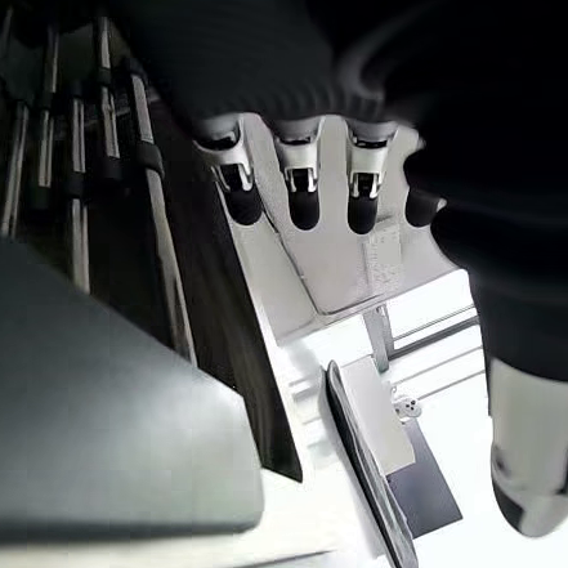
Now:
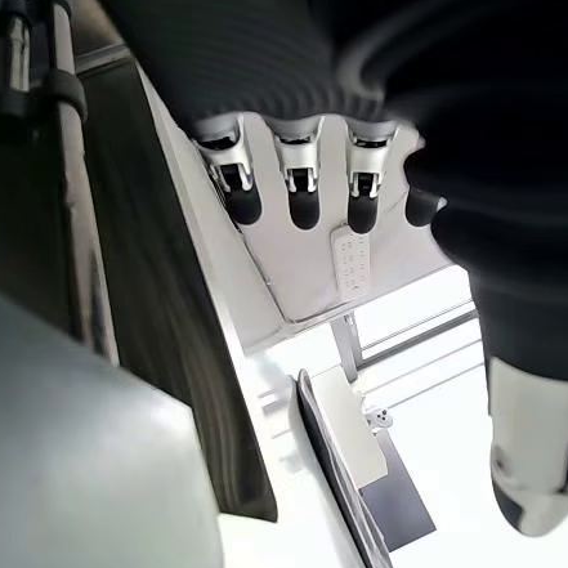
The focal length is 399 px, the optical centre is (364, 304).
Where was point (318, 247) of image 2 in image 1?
[350, 244]
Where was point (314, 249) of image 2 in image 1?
[346, 245]
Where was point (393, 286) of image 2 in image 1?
[423, 280]
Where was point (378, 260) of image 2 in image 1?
[407, 255]
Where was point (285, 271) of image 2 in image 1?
[318, 266]
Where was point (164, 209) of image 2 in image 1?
[215, 229]
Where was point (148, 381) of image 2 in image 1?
[206, 375]
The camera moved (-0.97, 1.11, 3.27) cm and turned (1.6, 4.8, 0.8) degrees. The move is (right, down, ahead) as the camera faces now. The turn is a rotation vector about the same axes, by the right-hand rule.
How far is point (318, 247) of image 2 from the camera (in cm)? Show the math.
Same point in image 1: (350, 244)
Lens distortion: small
Corrected for the turn = (350, 244) rotated by (-1.6, -4.8, -0.8) degrees = (316, 255)
Shift in y = 255 - 247 = 8 px, too small to triangulate
Depth ~ 75.7 cm
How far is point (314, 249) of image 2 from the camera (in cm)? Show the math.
Same point in image 1: (346, 245)
Lens distortion: small
Corrected for the turn = (346, 245) rotated by (-1.6, -4.8, -0.8) degrees = (312, 256)
Shift in y = 256 - 249 = 7 px, too small to triangulate
Depth ~ 75.7 cm
